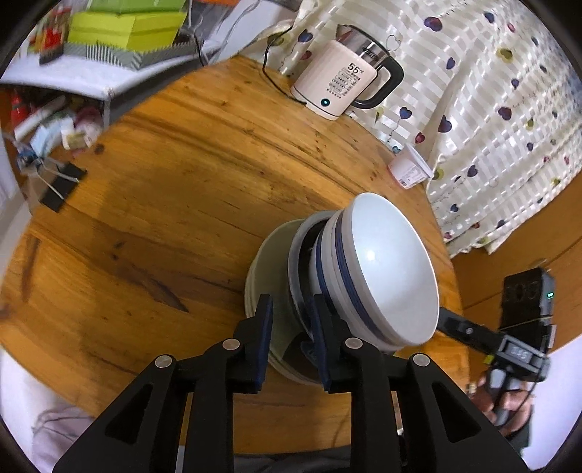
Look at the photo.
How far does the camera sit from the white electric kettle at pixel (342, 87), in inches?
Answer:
about 15.7 in
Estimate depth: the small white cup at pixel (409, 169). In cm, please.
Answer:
about 48.5 cm
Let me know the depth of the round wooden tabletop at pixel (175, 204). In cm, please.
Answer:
about 17.9 cm
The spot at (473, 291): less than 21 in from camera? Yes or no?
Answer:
no
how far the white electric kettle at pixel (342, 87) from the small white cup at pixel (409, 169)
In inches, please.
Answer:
about 10.2 in
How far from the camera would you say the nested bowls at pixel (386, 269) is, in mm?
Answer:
about 162 mm
